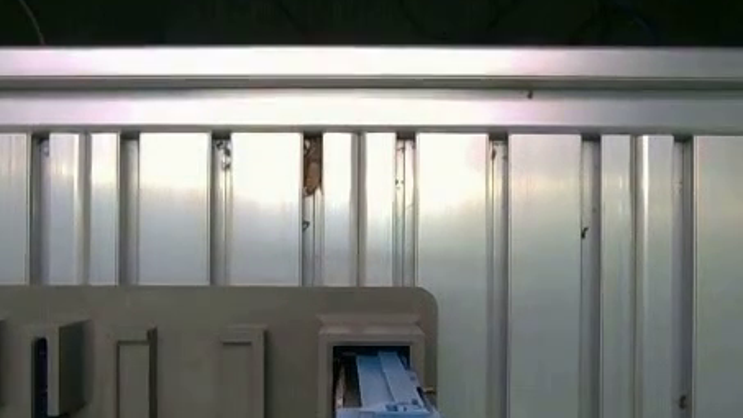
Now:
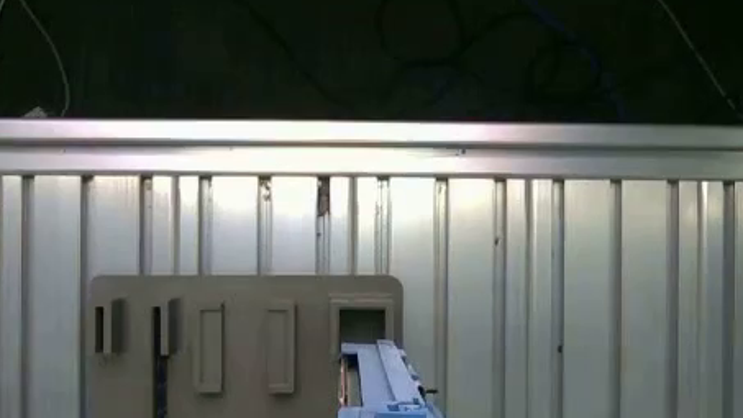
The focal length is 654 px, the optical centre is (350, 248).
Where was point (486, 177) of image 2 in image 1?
[568, 133]
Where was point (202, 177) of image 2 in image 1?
[126, 136]
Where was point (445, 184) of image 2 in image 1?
[503, 144]
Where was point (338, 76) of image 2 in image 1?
hidden
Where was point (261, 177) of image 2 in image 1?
[216, 135]
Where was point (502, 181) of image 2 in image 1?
[594, 138]
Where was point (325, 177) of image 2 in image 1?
[315, 134]
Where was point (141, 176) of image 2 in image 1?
[33, 134]
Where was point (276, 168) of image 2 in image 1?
[239, 119]
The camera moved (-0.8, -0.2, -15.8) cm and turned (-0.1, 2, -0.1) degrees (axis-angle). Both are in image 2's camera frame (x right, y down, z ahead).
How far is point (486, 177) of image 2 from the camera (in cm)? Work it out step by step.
In image 1: (568, 133)
Lens distortion: small
Without the rotation = (568, 133) rotated by (0.1, -2, 0.1) degrees = (543, 133)
Disparity in x = 543 − 486 = 57 px
Pixels from centre = 543 − 350 = 193 px
Depth = (focal length × move right − pixels from centre × move ahead) / disparity = (654 × (-0.8) − 193 × (-15.8)) / 57 = (-523.2 − (-3049.4)) / 57 = 2526.2 / 57 = 44.3 cm
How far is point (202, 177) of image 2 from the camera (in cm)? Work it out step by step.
In image 1: (126, 136)
Lens distortion: small
Without the rotation = (126, 136) rotated by (0.1, -2, 0.1) degrees = (100, 133)
Disparity in x = 100 − 202 = -102 px
Pixels from centre = 100 − 350 = -250 px
Depth = (focal length × move right − pixels from centre × move ahead) / disparity = (654 × (-0.8) − (-250) × (-15.8)) / (-102) = (-523.2 − 3950) / (-102) = -4473.2 / (-102) = 43.9 cm
